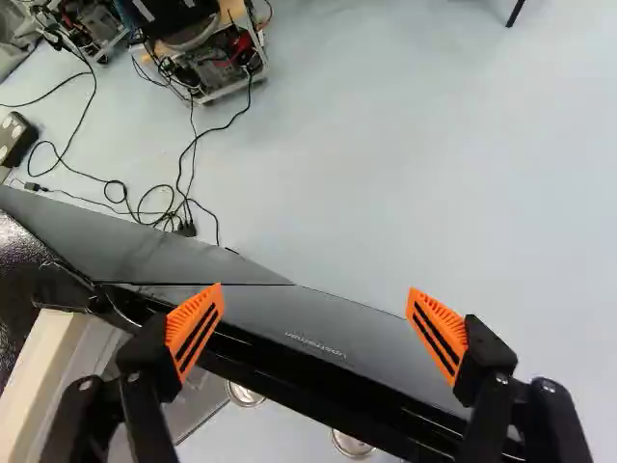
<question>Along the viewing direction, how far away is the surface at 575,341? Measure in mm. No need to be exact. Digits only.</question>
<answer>794</answer>
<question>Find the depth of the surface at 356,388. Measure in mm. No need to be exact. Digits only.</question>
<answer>192</answer>
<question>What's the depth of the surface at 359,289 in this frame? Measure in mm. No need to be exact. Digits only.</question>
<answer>979</answer>
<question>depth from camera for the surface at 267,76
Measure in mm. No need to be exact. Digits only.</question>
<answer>1275</answer>
